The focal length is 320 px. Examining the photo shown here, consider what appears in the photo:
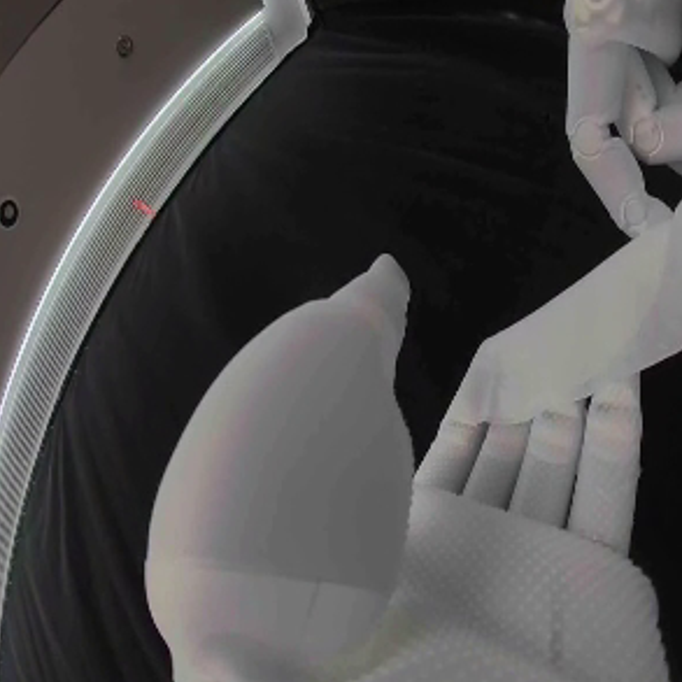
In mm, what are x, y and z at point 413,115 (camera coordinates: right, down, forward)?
(196, -522, 803)

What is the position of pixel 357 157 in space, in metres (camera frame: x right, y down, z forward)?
(0.038, -0.411, 0.824)

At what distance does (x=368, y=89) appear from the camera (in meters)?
0.921

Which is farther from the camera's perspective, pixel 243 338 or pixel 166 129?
pixel 166 129

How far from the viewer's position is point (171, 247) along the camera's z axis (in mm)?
1029

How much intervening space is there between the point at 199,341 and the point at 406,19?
1.216 m

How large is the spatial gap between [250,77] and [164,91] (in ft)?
1.266

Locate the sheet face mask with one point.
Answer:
[608,329]

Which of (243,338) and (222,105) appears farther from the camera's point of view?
(222,105)

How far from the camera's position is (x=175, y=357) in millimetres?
834

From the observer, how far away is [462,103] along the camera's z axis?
75.1cm

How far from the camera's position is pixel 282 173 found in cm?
92.1

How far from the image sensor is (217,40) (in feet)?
3.462

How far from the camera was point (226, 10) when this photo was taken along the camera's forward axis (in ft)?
3.311

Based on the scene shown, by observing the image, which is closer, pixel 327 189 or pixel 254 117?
pixel 327 189

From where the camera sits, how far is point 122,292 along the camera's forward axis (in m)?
1.081

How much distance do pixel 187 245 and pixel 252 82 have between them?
716 mm

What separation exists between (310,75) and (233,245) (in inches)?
26.80
